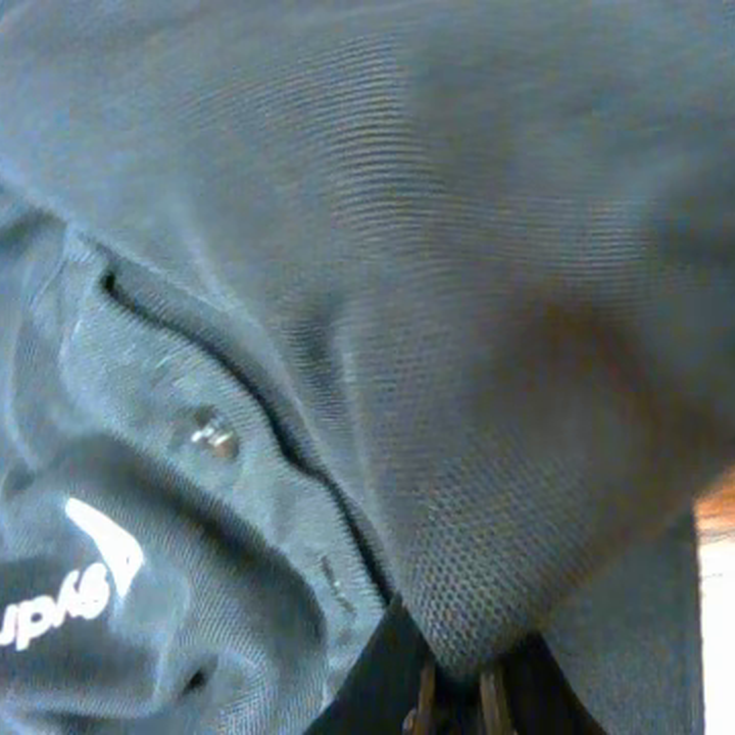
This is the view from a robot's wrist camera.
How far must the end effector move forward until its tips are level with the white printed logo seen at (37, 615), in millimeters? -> About 40 millimeters, forward only.
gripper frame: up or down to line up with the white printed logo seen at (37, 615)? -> Move the gripper down.
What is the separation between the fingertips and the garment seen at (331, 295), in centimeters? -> The gap is 5.3 centimeters.
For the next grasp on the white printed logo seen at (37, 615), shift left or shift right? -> Left, judging by the image.
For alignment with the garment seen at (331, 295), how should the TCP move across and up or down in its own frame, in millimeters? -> Go 21 millimeters left and 36 millimeters up.
